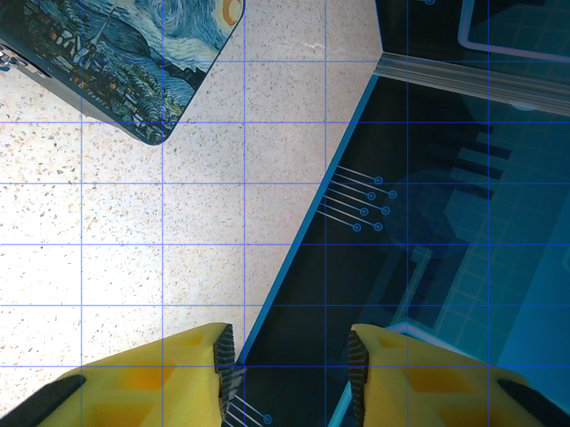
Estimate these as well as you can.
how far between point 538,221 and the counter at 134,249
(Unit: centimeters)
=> roughly 65.9 cm
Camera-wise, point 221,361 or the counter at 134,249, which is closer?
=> point 221,361
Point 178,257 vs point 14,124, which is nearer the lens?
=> point 14,124
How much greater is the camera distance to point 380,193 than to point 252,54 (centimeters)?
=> roughly 33.8 cm
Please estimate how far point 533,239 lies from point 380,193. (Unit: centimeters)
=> roughly 28.2 cm
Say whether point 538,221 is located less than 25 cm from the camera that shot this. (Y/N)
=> N
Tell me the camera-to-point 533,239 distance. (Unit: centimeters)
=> roughly 60.7 cm
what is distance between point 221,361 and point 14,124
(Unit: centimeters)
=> roughly 23.1 cm
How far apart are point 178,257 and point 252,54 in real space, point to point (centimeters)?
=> roughly 24.8 cm
